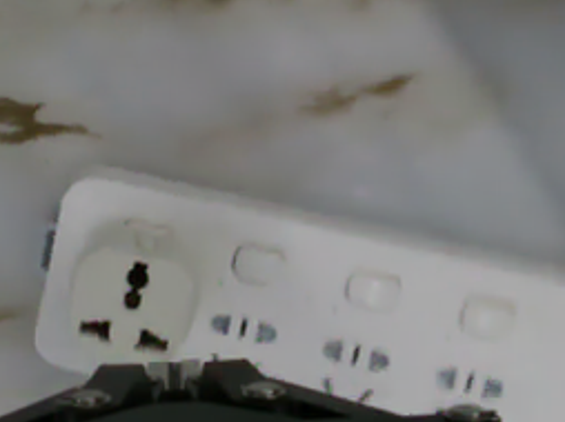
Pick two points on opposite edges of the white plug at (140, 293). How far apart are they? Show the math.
True size ≈ 4.3 cm
Endpoints: (72, 293), (196, 293)
Size in the image = 196 - 72 = 124 px
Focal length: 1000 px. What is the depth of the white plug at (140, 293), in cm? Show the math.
Depth = focal length * true size / size in the image = 1000 * 4.3 / 124 = 34.7 cm
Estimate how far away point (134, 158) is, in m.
0.391
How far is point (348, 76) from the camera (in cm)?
38.3
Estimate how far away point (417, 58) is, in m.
0.380
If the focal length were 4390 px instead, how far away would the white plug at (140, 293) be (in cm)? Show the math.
Depth = focal length * true size / size in the image = 4390 * 4.3 / 124 = 152.2 cm
